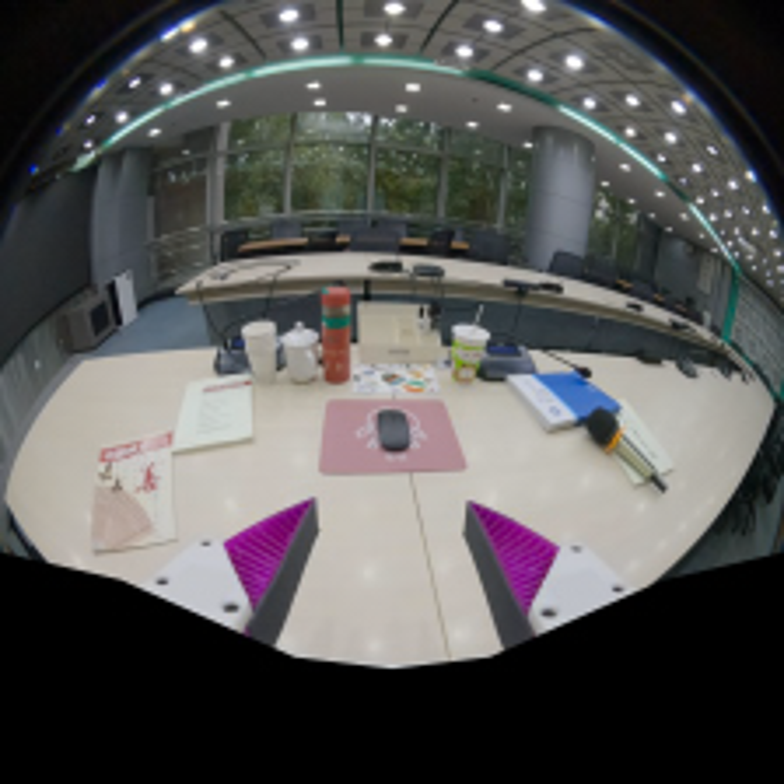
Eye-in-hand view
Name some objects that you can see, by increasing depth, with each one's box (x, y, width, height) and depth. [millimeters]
1. black microphone: [584, 406, 84, 88]; 559 mm
2. white paper booklet: [175, 374, 77, 78]; 588 mm
3. pink mouse pad: [318, 399, 148, 77]; 588 mm
4. black computer mouse: [378, 410, 32, 42]; 602 mm
5. red cylindrical container: [322, 287, 28, 98]; 621 mm
6. white cup: [242, 322, 34, 63]; 627 mm
7. white paper booklet: [612, 399, 60, 87]; 640 mm
8. white teapot: [284, 322, 34, 60]; 654 mm
9. green drink cup: [452, 326, 38, 56]; 688 mm
10. blue book: [508, 371, 112, 59]; 695 mm
11. white paper booklet: [508, 374, 70, 56]; 718 mm
12. white paper booklet: [354, 364, 84, 32]; 751 mm
13. beige box: [357, 301, 87, 63]; 838 mm

